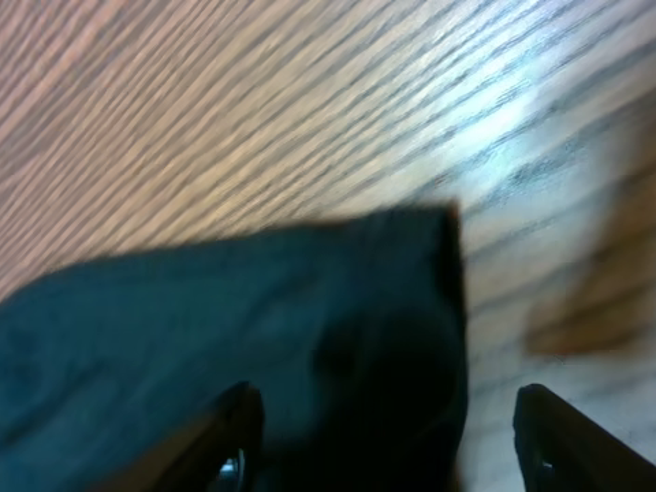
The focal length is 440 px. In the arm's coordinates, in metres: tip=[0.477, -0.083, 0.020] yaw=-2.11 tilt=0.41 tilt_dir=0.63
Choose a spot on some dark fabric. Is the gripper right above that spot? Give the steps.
Dark fabric: pixel (310, 312)
Where the gripper would land: (421, 353)
Error right in the picture ~ -0.034 m
Error up in the picture ~ 0.006 m
Picture right, in the arm's axes = (cos(yaw), sin(yaw)) = (cos(-2.11), sin(-2.11)) = (-0.513, -0.858)
Picture up, in the arm's axes = (-sin(yaw), cos(yaw)) = (0.858, -0.513)
Move = error right * picture right + error up * picture up = -0.034 * (-0.513, -0.858) + 0.006 * (0.858, -0.513) = (0.023, 0.026) m
New position = tip + move = (0.477, -0.083) + (0.023, 0.026) = (0.500, -0.057) m
Length of the move = sqrt(0.023**2 + 0.026**2) = 0.035 m
Lined up (within 0.02 m)? 0.035 >= 0.02, so no
